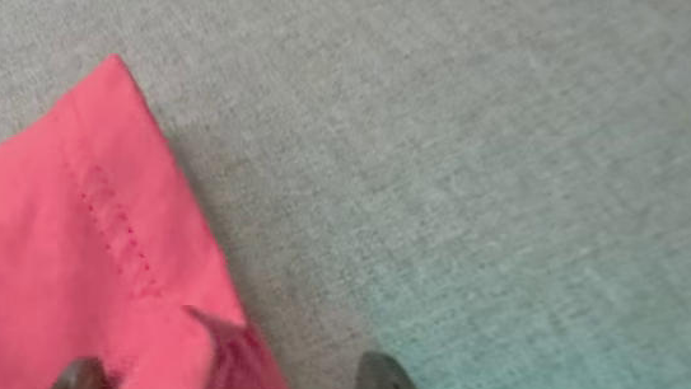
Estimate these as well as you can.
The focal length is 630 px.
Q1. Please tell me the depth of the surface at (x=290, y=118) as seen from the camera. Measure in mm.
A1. about 129 mm

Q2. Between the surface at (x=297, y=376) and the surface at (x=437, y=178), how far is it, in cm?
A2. about 4.3 cm

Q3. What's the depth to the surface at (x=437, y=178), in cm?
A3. about 11.6 cm

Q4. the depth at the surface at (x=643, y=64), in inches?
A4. about 4.9 in

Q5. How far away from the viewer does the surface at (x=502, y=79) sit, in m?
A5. about 0.127 m

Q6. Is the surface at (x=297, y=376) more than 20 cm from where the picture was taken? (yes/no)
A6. no

